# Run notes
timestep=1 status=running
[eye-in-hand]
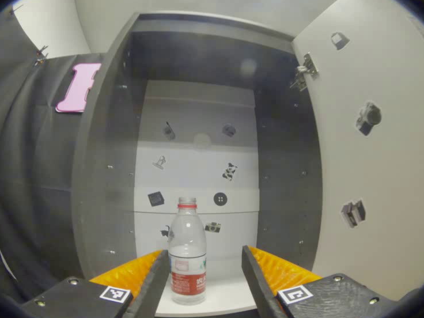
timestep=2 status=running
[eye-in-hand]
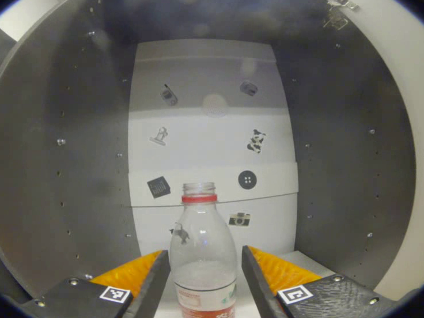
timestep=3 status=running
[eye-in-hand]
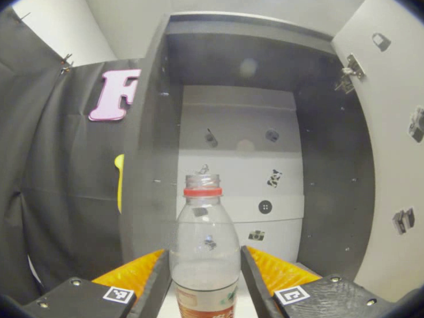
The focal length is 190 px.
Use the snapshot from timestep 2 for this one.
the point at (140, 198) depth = 33.0 cm
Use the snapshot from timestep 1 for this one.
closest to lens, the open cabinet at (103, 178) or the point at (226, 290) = the open cabinet at (103, 178)
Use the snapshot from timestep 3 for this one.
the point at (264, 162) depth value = 49.4 cm
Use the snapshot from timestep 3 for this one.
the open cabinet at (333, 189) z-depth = 33.2 cm
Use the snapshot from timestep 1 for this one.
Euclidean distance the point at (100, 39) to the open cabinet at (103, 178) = 240.1 cm
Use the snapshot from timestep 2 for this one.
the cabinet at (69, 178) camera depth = 14.5 cm
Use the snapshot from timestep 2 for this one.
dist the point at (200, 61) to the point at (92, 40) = 27.4 cm
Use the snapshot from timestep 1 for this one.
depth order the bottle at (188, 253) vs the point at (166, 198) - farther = the point at (166, 198)
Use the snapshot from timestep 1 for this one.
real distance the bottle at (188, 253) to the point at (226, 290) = 16.1 cm
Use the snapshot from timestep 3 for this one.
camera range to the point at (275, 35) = 27.1 cm
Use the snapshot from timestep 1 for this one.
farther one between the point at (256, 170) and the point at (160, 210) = the point at (256, 170)
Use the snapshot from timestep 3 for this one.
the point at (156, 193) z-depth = 27.5 cm
